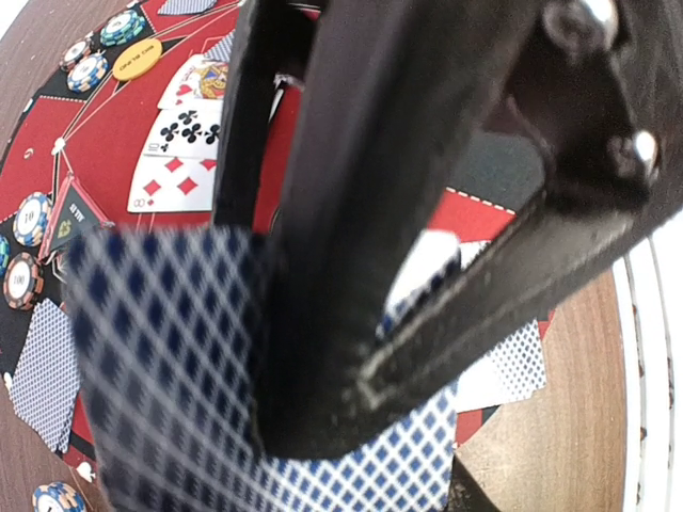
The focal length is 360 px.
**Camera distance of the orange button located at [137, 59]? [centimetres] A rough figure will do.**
Approx. 23 centimetres

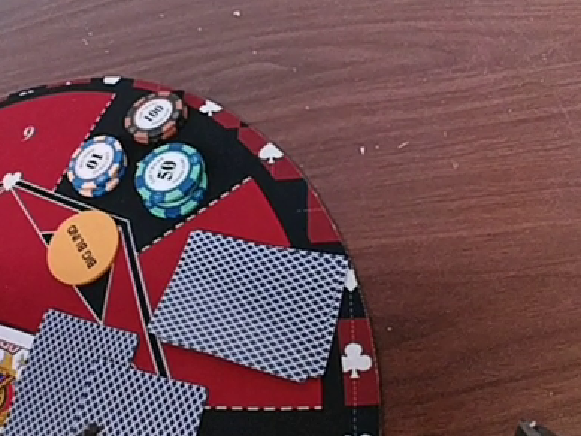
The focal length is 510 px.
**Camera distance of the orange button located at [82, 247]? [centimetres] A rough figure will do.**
Approx. 28 centimetres

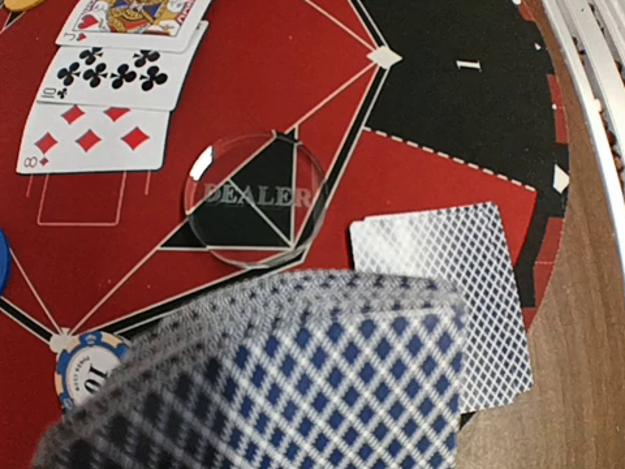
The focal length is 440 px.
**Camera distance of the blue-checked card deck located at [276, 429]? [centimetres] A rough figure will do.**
Approx. 5 centimetres

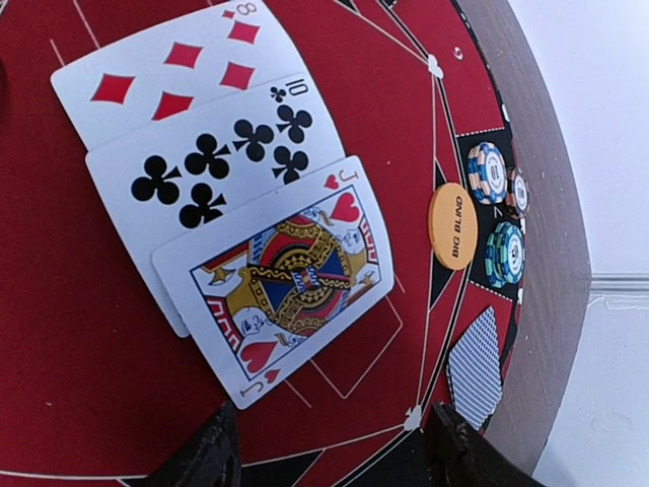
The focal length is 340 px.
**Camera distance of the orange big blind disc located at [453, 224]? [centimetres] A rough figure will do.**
Approx. 18 centimetres

